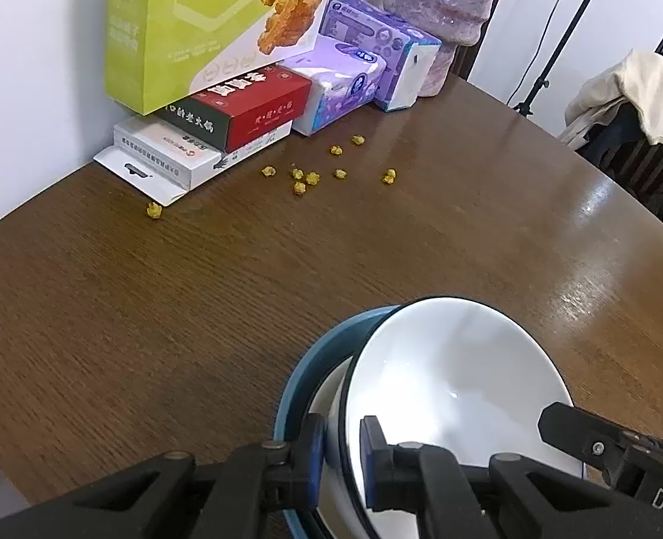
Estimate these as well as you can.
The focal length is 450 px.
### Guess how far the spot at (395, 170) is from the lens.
Roughly 0.426 metres from the viewpoint.

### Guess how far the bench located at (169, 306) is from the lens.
Roughly 0.259 metres from the viewpoint.

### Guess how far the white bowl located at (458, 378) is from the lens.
Roughly 0.187 metres from the viewpoint.

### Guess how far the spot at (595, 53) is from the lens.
Roughly 1.373 metres from the viewpoint.

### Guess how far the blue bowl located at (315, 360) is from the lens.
Roughly 0.177 metres from the viewpoint.

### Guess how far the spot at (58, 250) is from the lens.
Roughly 0.262 metres from the viewpoint.

